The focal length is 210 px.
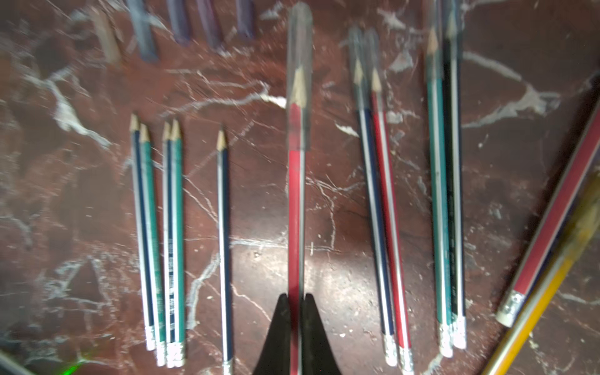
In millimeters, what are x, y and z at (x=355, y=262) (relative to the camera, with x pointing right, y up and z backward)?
(41, -49, -143)

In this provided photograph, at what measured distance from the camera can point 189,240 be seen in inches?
6.64

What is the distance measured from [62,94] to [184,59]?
5.08 inches

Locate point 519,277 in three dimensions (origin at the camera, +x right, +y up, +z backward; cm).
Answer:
(12.7, -4.9, -11.9)

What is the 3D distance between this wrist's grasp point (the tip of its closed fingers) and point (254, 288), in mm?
74

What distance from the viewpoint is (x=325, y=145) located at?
143 mm

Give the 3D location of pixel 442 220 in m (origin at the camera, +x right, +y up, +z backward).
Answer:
(0.087, -0.020, -0.125)

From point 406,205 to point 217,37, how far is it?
17.3cm

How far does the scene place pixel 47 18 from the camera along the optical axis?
190mm

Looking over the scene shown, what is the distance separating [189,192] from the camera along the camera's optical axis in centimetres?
16.7

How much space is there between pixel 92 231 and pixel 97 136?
3.15 inches

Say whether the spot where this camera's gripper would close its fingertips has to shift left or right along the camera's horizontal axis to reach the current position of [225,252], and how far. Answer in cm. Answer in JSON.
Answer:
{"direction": "left", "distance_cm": 5.3}

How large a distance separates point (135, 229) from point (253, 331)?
0.415 ft

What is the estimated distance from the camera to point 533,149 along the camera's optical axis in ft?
0.390

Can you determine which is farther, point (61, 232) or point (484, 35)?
point (61, 232)

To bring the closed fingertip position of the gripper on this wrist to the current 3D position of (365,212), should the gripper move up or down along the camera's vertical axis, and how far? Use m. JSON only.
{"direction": "up", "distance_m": 0.033}

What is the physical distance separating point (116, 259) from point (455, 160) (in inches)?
10.60

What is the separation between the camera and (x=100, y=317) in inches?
7.61

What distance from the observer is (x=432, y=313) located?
0.134 meters

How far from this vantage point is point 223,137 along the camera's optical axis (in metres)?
0.156

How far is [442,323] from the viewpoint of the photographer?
129mm

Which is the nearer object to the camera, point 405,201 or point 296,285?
point 296,285

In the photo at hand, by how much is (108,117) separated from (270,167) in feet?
0.493

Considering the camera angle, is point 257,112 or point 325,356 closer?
point 325,356

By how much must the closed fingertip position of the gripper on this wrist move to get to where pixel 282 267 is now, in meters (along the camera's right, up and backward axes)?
(-0.010, -0.005, -0.058)

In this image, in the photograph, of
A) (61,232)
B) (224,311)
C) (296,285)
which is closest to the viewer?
(296,285)

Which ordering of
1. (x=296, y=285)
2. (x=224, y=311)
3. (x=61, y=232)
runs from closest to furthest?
(x=296, y=285)
(x=224, y=311)
(x=61, y=232)
